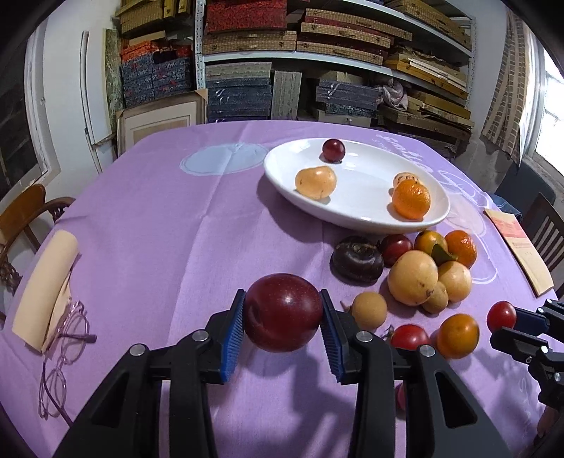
### Tell me which of the spot at (343, 368) and the spot at (438, 100) is more distant from the lens. Format: JSON
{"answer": "spot at (438, 100)"}

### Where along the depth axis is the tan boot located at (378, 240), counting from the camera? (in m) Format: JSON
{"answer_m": null}

### Find a dark red round plum and give the pixel. Format: JSON
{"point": [282, 312]}

